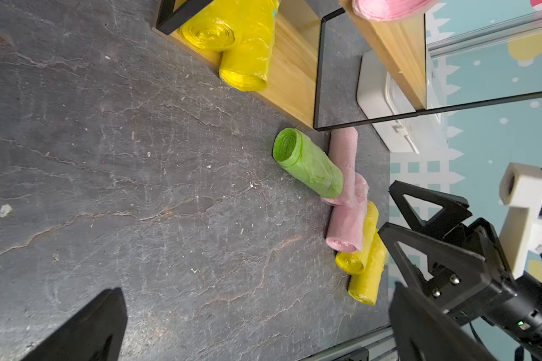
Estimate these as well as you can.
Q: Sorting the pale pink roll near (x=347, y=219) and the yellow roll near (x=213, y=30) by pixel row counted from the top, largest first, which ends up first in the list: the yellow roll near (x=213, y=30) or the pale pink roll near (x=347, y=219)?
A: The pale pink roll
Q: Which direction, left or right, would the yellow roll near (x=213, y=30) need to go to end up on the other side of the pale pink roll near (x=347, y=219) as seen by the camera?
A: Right
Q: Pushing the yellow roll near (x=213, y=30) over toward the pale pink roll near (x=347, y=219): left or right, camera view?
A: Right
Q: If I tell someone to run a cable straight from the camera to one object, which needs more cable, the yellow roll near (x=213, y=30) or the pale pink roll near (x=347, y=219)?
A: The pale pink roll
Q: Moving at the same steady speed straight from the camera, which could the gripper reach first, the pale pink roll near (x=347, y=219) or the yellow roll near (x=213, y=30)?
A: The yellow roll
